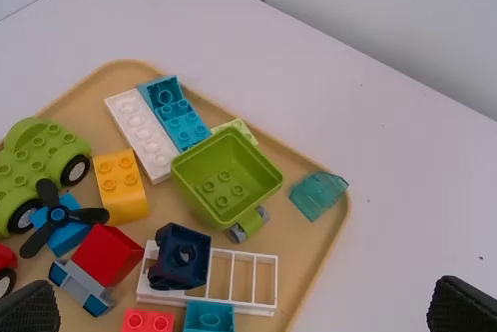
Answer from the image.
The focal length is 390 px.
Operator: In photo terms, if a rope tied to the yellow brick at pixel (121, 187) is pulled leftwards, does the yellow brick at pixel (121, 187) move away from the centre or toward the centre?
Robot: away from the centre
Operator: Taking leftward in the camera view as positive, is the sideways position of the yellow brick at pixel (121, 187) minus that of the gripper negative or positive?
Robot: positive
